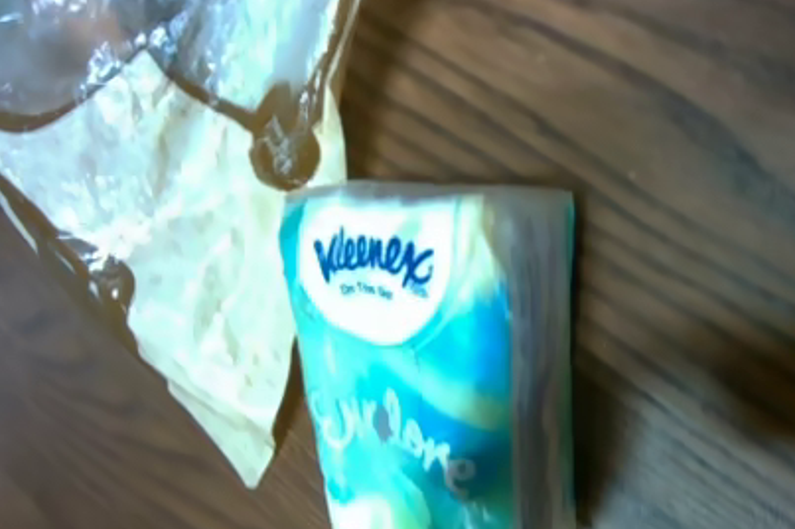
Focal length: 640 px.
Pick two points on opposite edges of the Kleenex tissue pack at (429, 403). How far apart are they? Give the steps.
Real size ≈ 5.0 cm
Edges: (309, 404), (572, 402)
Size in the image = √((572 − 309)² + (404 − 402)²) = 263 px
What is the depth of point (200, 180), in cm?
14.3
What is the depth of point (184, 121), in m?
0.14
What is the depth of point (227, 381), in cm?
16.2
